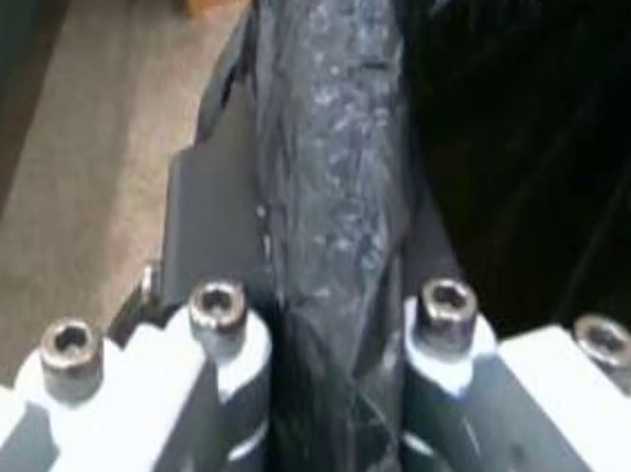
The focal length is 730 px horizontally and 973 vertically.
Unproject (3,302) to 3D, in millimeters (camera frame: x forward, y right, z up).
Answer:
(750, -333, -54)

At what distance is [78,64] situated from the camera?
103.3 cm

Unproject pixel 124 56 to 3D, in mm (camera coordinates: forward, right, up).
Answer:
(1018, -276, 195)

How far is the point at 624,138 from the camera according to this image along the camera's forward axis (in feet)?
0.649

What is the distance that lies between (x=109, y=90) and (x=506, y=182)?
2.791ft

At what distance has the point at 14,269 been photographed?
77.8cm

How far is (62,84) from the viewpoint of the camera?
1004 millimetres

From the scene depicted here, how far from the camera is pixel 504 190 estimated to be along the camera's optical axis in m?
0.198

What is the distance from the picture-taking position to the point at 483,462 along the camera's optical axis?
0.091m

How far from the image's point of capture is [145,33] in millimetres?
1050

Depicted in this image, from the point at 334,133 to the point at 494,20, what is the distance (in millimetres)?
81

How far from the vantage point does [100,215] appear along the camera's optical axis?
0.808 metres

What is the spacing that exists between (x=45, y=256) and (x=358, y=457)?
75.8 cm

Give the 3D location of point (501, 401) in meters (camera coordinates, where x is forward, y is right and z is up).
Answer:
(0.086, 0.020, -0.013)

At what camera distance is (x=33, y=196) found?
0.856 metres

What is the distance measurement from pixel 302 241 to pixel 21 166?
34.86 inches
